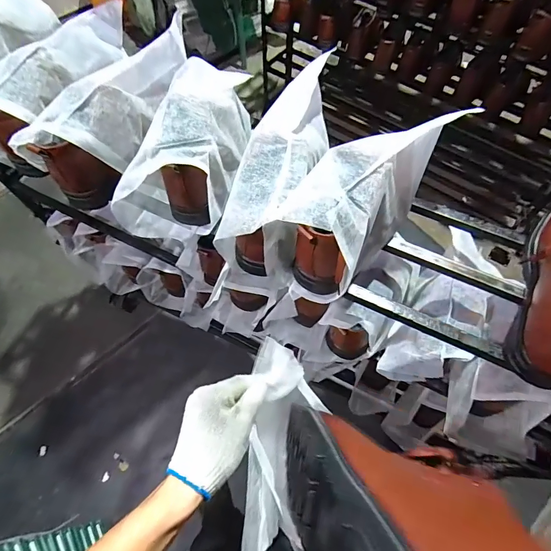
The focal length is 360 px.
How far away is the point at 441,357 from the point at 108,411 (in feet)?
4.636

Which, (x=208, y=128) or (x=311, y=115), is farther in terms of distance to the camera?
(x=311, y=115)

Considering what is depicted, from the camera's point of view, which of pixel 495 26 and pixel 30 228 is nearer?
pixel 495 26

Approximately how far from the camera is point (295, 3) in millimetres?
1593

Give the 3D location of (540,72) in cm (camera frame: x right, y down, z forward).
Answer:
(107.2, -82.0, 144.4)

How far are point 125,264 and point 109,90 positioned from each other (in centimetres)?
54.2

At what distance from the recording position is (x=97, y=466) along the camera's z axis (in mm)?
1392

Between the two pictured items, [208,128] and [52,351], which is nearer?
[208,128]

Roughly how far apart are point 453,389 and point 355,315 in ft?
0.849

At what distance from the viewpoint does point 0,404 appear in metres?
1.575

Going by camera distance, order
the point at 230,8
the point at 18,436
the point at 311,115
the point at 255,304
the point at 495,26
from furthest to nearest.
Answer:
the point at 230,8, the point at 18,436, the point at 495,26, the point at 255,304, the point at 311,115

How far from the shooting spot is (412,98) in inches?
87.56

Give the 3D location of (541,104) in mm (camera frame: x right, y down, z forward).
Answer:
(1009, -648, 1356)

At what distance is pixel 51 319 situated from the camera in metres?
1.690

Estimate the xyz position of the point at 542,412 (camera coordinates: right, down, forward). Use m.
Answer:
(0.416, 0.213, 0.556)

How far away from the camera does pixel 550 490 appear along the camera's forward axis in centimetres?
144.0

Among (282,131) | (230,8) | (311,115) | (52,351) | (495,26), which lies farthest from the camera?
(230,8)

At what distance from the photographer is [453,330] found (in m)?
0.511

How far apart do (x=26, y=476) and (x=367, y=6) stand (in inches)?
92.97

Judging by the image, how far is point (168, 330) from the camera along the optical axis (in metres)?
1.607

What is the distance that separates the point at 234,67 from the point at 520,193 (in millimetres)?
2027

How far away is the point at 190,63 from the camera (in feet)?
1.806

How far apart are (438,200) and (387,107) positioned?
701 mm
